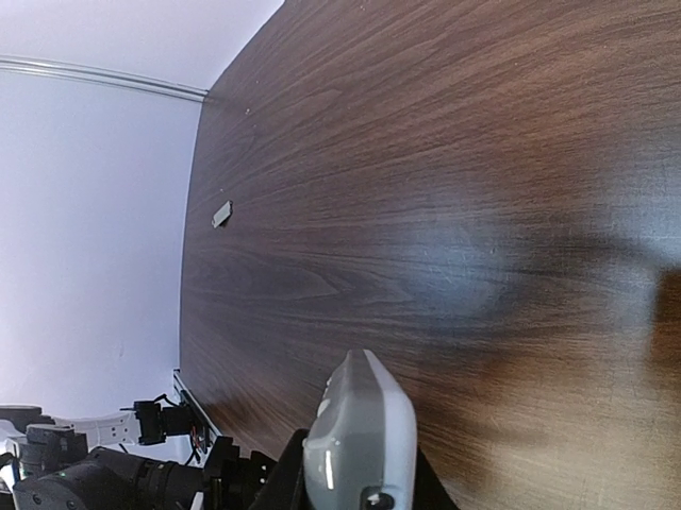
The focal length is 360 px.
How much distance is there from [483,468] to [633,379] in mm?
102

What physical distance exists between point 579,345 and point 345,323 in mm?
184

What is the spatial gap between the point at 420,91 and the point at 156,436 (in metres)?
0.71

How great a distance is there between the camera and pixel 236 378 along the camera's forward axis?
1.553ft

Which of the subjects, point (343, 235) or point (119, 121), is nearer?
point (343, 235)

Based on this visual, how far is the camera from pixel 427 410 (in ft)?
0.71

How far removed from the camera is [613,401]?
0.13 meters

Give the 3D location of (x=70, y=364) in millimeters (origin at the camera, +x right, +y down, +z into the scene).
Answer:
(-655, 267, 659)

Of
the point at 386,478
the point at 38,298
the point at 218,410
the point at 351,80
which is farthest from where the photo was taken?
the point at 38,298

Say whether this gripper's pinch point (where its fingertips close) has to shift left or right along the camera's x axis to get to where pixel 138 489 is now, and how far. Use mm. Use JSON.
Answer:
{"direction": "left", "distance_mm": 153}

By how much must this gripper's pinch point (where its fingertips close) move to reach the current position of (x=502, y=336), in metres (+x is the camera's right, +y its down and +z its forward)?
(0.084, -0.009, 0.089)

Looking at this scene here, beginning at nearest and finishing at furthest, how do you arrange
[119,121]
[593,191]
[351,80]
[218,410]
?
[593,191] → [351,80] → [218,410] → [119,121]

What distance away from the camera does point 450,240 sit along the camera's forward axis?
0.21 metres

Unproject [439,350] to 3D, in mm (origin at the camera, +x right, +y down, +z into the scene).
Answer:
(59, 60, 214)

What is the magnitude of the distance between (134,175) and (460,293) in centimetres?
84.4

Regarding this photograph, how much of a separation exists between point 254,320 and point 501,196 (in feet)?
1.09

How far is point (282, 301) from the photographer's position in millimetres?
376

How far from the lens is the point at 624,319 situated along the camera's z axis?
0.13 metres

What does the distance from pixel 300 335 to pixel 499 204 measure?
0.747 feet

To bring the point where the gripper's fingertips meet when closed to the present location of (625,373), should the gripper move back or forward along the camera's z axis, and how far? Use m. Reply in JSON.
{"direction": "forward", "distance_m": 0.033}

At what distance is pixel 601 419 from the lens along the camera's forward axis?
130 millimetres

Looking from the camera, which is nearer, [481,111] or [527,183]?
[527,183]

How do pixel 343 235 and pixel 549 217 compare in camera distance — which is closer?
pixel 549 217

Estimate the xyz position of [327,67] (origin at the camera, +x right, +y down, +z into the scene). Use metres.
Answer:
(-0.019, -0.196, 0.348)

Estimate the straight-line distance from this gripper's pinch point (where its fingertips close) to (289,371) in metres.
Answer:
0.28

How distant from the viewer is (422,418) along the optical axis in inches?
8.58

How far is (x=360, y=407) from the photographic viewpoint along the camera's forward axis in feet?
0.20
